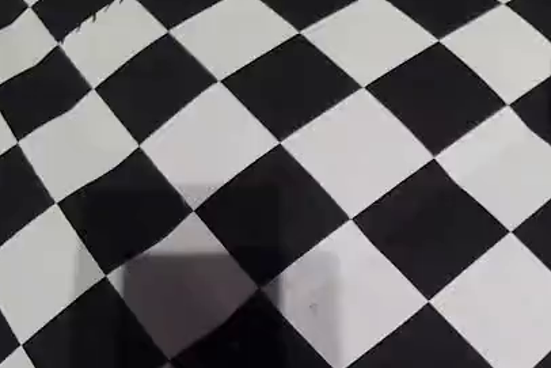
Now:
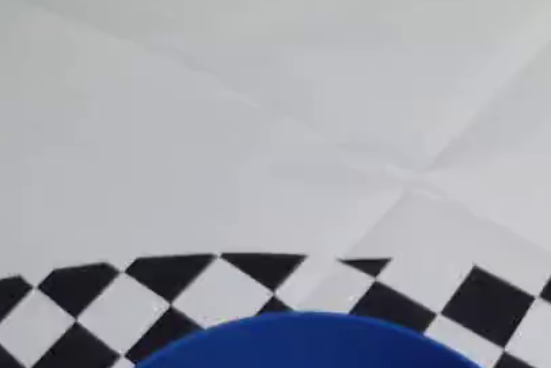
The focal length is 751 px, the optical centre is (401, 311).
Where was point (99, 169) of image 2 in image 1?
out of view
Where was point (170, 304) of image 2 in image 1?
out of view
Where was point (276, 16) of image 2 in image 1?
out of view
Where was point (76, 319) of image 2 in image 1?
out of view
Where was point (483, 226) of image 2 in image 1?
out of view
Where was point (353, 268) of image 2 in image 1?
out of view
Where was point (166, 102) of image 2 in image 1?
out of view
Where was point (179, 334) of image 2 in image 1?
out of view
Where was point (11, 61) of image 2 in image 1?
out of view
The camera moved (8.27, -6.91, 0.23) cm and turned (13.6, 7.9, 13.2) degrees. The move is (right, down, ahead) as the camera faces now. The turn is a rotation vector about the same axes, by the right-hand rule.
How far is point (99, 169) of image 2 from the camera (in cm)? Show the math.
In image 1: out of view, so can't triangulate
Depth ≈ 22.3 cm
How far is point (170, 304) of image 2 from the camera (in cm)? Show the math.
In image 1: out of view, so can't triangulate
Depth ≈ 19.3 cm
